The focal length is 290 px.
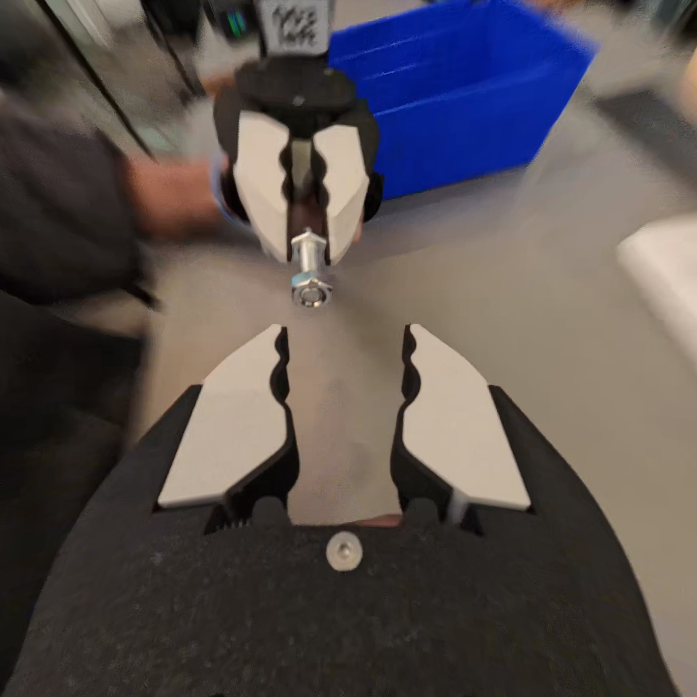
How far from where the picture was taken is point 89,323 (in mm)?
387

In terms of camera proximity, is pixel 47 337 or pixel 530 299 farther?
pixel 47 337

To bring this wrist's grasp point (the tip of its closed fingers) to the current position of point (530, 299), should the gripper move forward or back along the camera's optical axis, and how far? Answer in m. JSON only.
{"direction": "forward", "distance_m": 0.139}

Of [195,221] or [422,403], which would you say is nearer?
[422,403]

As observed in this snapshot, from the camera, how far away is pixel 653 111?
0.380m

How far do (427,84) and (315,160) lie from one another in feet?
1.334

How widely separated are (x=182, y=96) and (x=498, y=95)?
9.720 ft

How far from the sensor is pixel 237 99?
167mm

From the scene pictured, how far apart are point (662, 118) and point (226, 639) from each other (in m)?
0.628

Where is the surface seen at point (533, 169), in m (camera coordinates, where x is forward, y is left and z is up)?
(0.361, -0.228, 0.221)

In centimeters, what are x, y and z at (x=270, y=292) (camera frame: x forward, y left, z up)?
(32.1, 8.5, 6.1)

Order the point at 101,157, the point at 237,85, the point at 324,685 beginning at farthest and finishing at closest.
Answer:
1. the point at 101,157
2. the point at 237,85
3. the point at 324,685

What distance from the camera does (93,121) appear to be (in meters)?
2.263

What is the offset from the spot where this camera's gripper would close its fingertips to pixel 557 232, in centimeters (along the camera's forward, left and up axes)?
(17.1, -22.5, 11.5)

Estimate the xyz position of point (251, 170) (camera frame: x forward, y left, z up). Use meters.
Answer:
(0.146, 0.048, 0.089)

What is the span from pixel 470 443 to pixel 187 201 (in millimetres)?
371

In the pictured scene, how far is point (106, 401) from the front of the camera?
34.0 cm

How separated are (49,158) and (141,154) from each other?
2.301 meters

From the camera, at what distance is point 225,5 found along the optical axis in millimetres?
550

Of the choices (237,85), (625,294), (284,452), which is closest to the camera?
(284,452)

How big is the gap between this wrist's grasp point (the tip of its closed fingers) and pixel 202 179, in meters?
0.280

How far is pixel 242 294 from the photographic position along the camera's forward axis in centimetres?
32.3

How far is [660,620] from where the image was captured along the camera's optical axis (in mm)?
179

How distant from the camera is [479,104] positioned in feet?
0.922

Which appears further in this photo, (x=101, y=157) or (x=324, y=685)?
(x=101, y=157)

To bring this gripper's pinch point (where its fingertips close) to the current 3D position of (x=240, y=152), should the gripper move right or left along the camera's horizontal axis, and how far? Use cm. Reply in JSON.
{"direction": "left", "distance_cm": 5.5}

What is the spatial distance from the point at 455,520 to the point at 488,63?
22.68 inches
